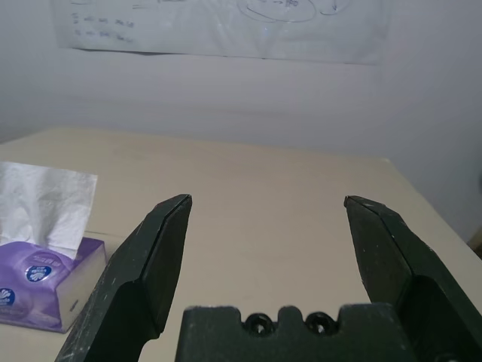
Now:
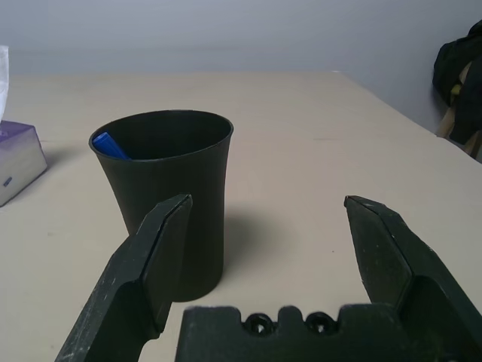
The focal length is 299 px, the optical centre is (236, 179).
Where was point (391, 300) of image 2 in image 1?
on the gripper
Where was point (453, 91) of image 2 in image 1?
out of view
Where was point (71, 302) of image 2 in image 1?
out of view
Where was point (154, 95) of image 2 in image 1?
[204, 176]
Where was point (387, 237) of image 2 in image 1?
on the gripper
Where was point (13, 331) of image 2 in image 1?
out of view
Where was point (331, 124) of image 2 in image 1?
hidden
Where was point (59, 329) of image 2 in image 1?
out of view
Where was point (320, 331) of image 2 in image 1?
on the gripper
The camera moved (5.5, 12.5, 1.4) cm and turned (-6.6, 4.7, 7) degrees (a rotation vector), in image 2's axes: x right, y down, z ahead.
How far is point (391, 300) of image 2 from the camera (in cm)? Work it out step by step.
In image 1: it moves with the camera, so can't triangulate
Estimated depth: about 8.6 cm
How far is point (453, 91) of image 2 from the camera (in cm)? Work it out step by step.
In image 1: out of view, so can't triangulate
Estimated depth: about 123.6 cm
